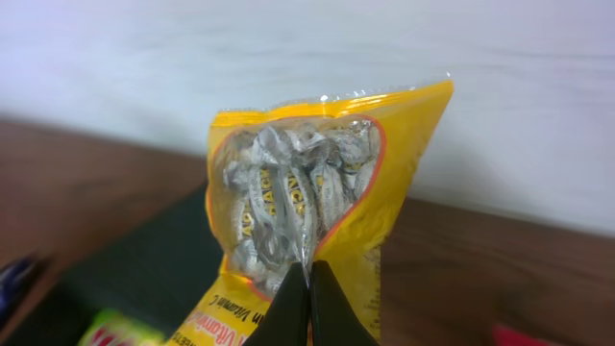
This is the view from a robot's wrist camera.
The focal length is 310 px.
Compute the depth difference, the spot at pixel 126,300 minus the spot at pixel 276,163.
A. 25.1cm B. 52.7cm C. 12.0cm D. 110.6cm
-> C.
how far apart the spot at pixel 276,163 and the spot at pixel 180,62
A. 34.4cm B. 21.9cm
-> A.
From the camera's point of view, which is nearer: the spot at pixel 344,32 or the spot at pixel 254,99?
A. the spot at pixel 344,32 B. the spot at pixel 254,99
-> A.
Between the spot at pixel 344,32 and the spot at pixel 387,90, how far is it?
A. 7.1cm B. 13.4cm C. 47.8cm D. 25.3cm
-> A.
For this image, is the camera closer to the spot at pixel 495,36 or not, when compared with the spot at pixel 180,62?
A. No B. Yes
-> B.
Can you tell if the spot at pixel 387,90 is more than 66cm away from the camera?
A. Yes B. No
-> B.
